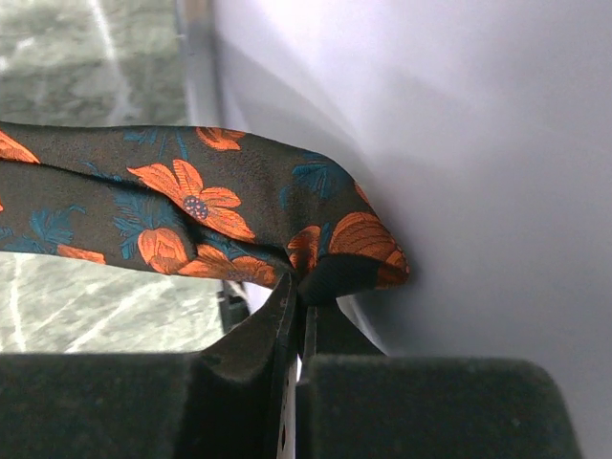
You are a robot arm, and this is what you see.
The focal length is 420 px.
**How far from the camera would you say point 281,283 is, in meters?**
0.129 metres

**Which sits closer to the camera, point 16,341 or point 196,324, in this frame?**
point 16,341

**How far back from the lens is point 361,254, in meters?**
0.121 metres

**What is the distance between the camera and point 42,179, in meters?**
0.155 metres

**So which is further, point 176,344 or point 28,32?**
point 176,344

